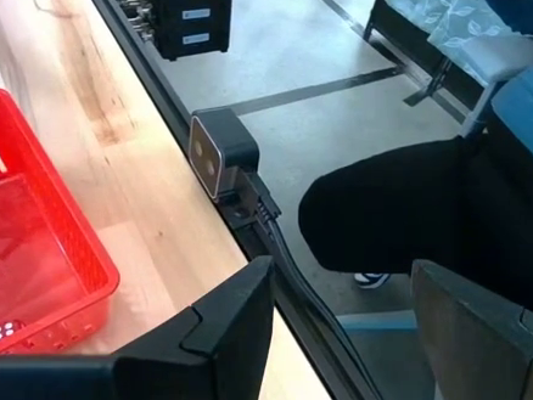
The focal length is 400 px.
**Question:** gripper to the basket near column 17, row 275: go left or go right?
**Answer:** Easy: left.

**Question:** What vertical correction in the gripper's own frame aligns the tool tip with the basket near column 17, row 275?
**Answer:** You'd move 5.2 cm down.

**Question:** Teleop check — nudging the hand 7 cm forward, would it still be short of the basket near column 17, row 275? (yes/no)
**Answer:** yes

